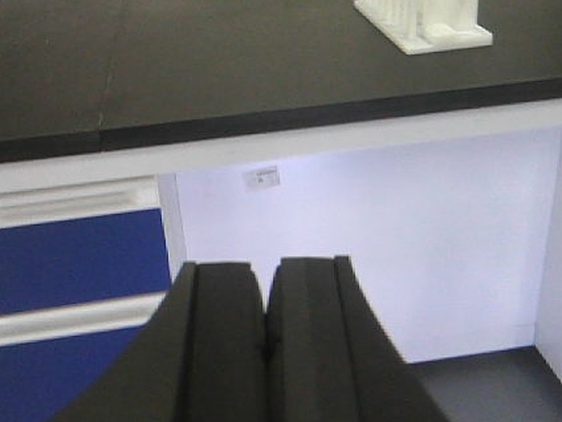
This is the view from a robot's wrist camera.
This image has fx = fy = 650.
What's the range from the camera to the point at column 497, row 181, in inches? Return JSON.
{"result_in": 45.3}
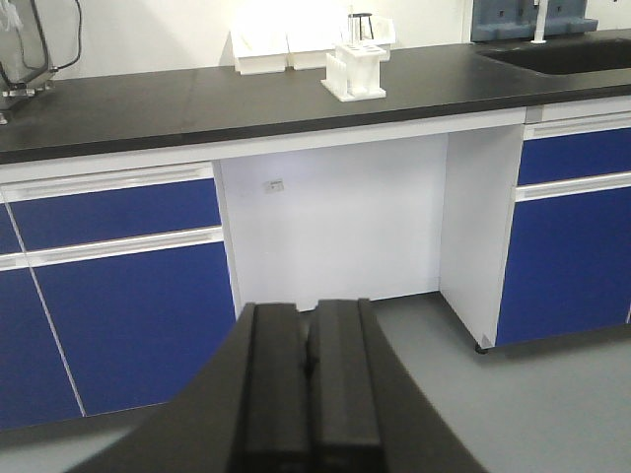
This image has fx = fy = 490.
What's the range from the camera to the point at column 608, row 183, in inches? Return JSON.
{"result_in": 44.1}
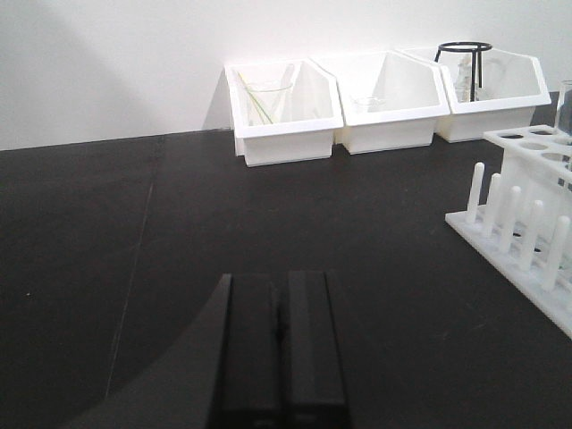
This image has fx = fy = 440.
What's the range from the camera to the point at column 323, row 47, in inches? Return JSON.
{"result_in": 31.6}
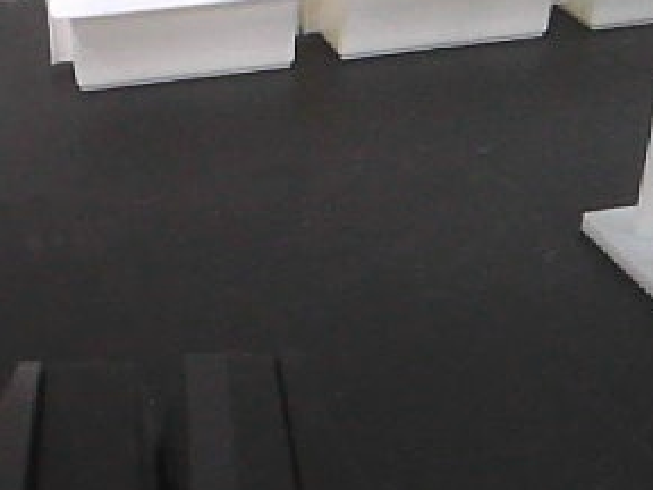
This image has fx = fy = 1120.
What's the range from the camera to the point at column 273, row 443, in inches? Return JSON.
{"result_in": 3.9}
